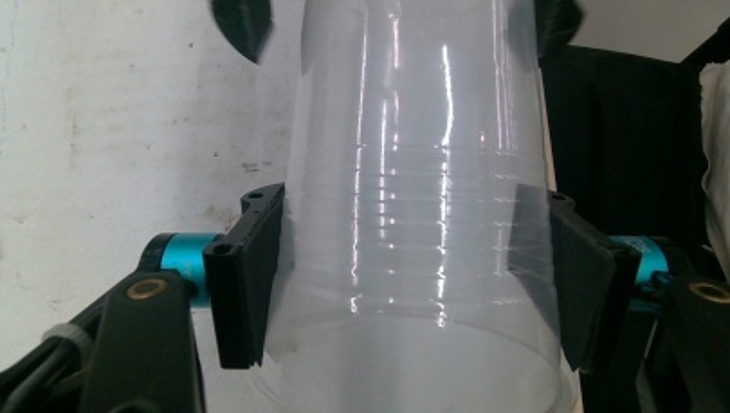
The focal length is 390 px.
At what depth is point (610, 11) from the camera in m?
0.920

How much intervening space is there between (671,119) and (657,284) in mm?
346

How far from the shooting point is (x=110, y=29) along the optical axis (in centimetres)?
23.0

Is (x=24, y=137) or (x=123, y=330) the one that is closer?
(x=123, y=330)

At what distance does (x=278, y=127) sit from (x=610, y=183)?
28.1 centimetres

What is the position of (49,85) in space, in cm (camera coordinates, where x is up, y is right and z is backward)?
(6.9, -18.0, -22.3)

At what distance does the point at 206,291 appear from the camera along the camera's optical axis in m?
0.079

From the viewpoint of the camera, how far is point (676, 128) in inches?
12.99

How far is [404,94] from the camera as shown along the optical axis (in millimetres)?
85

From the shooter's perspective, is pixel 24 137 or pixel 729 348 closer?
pixel 729 348

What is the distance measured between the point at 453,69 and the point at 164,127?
190mm

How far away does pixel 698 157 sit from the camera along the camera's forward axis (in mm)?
325

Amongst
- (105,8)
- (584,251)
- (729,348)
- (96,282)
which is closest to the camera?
(729,348)

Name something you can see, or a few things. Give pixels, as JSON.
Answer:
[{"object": "clear plastic cup", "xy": [419, 226]}]

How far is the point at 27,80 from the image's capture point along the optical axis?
223 millimetres

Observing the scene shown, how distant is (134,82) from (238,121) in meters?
0.065

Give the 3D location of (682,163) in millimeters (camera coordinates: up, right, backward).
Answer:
(37, 269, -327)

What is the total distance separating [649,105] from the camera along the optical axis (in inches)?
13.24
